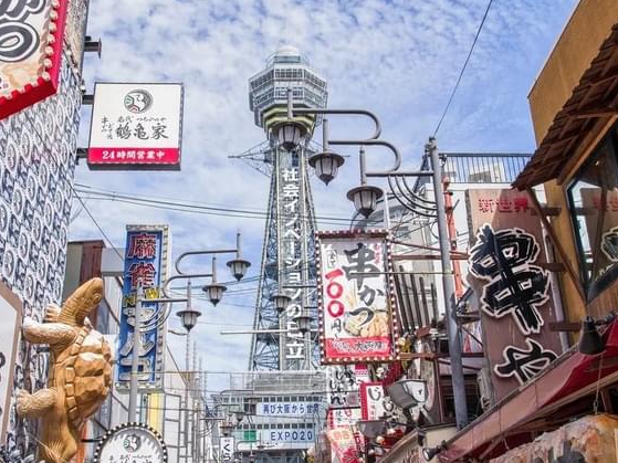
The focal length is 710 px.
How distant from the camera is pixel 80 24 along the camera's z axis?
13753mm

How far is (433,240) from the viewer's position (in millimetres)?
25852

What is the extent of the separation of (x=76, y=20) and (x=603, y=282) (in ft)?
33.8

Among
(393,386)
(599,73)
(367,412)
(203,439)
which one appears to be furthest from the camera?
(203,439)

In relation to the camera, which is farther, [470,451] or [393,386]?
[393,386]

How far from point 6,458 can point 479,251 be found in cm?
734

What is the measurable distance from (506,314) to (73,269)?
14194 mm

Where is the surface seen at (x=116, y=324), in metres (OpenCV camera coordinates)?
(-7.22, 3.48, 26.71)

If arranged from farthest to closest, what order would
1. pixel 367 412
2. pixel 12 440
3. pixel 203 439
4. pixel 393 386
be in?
pixel 203 439, pixel 367 412, pixel 393 386, pixel 12 440

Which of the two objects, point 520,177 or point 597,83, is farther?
point 520,177

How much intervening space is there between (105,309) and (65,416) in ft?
45.2

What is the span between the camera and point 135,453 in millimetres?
15632

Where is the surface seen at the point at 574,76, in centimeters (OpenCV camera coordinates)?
(390, -227, 1053)

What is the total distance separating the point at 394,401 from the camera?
46.5 feet

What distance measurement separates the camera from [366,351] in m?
13.8

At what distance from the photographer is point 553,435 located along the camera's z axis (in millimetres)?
6554

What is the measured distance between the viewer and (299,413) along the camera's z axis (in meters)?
36.6

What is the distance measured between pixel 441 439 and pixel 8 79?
9.64m

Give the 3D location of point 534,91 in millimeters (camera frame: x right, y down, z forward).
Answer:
(3889, -2421, 12353)

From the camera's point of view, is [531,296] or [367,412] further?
[367,412]

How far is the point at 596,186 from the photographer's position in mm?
9983

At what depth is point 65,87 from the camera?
43.4 ft

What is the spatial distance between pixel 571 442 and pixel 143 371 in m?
15.9
